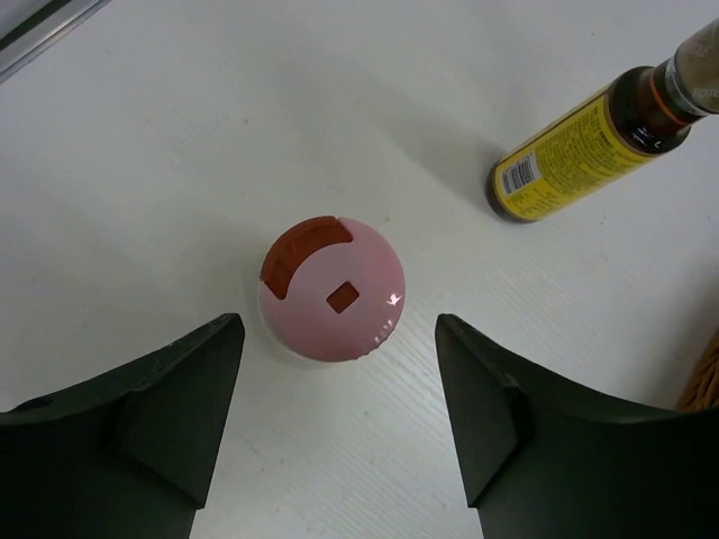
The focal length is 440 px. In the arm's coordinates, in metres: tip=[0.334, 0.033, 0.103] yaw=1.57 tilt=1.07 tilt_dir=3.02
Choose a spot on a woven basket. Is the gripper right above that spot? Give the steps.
Woven basket: pixel (700, 395)
Spot straight below the gripper: (337, 324)
Error right in the image: about 0.239 m
Error up in the image: about -0.036 m
Image right, in the arm's axes = (cos(yaw), sin(yaw)) = (cos(1.57), sin(1.57)) = (0.001, 1.000)
Image up, in the arm's axes = (-sin(yaw), cos(yaw)) = (-1.000, 0.001)
Move = error right * image right + error up * image up = 0.239 * (0.001, 1.000) + (-0.036) * (-1.000, 0.001) = (0.036, 0.239) m
Target = tip + move = (0.334, 0.033) + (0.036, 0.239) = (0.370, 0.272) m
Length of the move = sqrt(0.036^2 + 0.239^2) = 0.242 m
Lined up (within 0.02 m)? 0.242 >= 0.02, so no
